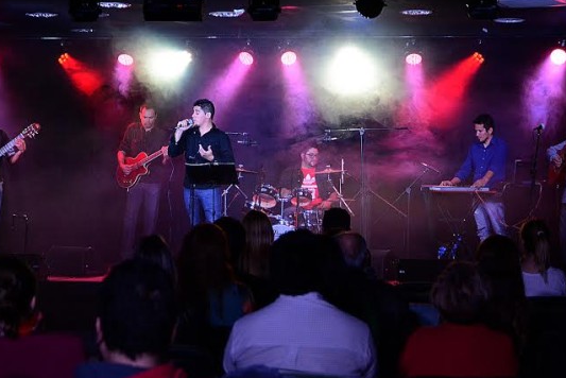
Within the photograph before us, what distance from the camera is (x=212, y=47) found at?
1503cm

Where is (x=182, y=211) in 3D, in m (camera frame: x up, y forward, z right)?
(-0.37, 15.04, -1.64)

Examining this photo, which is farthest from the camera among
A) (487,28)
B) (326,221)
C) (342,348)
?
(487,28)

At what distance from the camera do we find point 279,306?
4053mm

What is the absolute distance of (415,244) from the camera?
14.6m

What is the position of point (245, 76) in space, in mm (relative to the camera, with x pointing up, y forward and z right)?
(1826, 15089, -606)

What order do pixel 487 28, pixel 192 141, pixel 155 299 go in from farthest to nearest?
pixel 487 28 → pixel 192 141 → pixel 155 299

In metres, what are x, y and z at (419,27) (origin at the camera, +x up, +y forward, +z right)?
(2.45, 14.02, 2.07)

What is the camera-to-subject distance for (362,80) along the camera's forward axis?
14855 mm

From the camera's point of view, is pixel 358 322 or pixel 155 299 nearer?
pixel 155 299

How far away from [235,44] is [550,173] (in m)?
5.34

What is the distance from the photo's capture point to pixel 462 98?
48.2 ft

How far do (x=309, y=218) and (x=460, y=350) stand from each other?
981 cm

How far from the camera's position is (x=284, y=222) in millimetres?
13675

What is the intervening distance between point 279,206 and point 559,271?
25.3ft

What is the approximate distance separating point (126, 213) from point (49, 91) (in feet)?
10.1

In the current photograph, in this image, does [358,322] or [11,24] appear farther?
[11,24]

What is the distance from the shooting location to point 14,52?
49.3 ft

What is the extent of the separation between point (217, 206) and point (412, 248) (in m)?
4.47

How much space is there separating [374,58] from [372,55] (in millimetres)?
61

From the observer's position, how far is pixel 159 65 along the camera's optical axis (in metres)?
15.1

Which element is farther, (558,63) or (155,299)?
(558,63)

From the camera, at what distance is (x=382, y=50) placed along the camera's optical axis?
14762 millimetres
